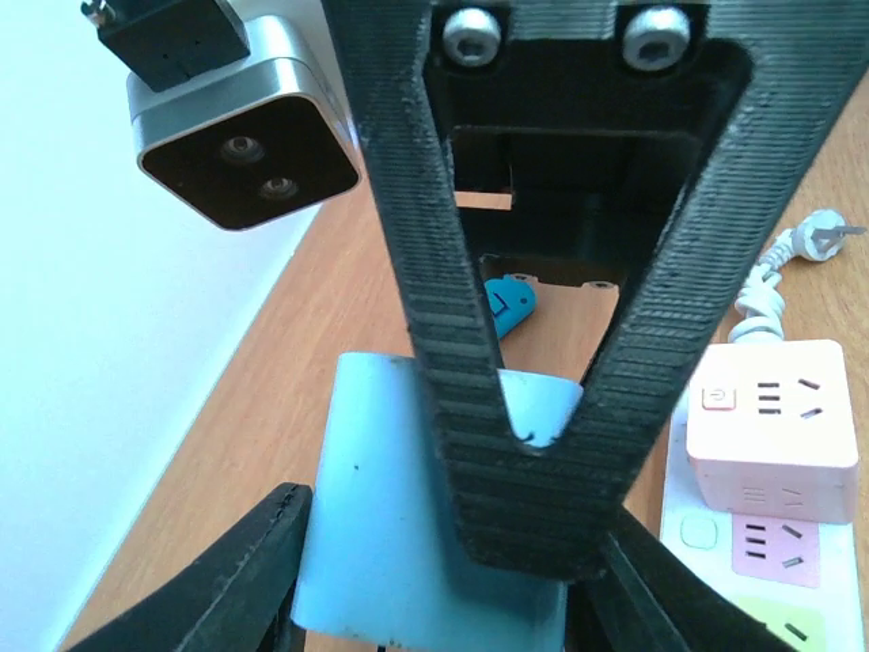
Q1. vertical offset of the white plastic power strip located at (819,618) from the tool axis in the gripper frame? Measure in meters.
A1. 0.133 down

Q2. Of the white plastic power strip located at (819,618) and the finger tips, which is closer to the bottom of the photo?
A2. the white plastic power strip located at (819,618)

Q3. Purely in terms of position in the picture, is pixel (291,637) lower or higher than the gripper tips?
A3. lower

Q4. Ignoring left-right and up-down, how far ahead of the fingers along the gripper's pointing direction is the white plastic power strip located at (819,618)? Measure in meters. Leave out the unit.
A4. 0.074

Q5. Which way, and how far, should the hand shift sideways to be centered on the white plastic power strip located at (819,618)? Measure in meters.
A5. 0.158 right

